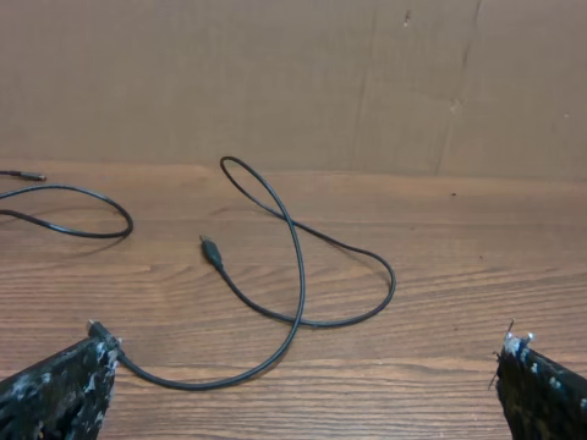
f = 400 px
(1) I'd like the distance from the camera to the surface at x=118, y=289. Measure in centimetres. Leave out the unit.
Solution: 36.2
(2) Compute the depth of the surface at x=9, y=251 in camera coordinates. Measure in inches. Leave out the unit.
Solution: 15.8
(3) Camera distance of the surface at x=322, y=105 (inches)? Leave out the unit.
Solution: 22.8
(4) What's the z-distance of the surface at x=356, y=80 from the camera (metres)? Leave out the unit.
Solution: 0.566
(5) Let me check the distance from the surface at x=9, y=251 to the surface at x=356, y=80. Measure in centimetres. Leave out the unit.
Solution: 46.7
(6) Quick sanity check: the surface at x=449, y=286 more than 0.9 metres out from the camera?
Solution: no
